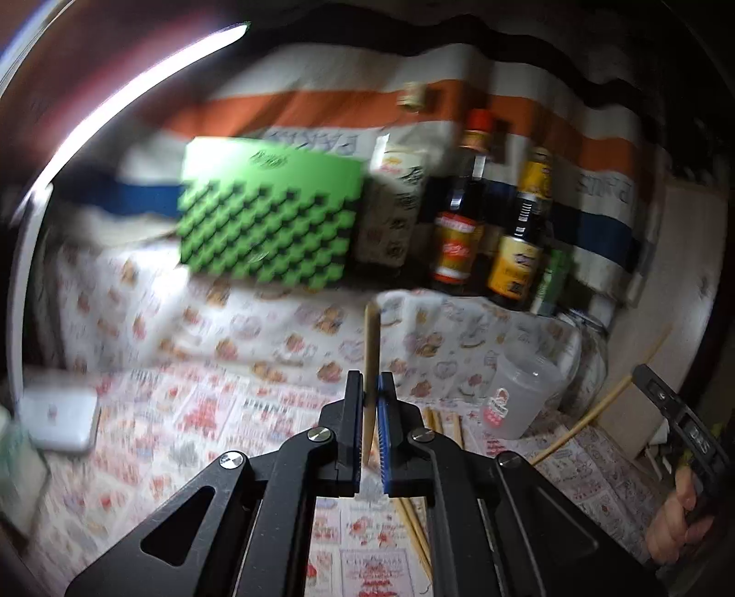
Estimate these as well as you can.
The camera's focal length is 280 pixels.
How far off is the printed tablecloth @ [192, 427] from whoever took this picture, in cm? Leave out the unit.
23.2
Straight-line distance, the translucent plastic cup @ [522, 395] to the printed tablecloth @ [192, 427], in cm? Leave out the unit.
37.5
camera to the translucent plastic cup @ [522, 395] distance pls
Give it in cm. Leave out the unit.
29.4
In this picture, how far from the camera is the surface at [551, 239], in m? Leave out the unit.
0.397
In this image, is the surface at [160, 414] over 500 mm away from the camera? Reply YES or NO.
NO.
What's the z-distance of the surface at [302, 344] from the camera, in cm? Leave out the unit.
32.8
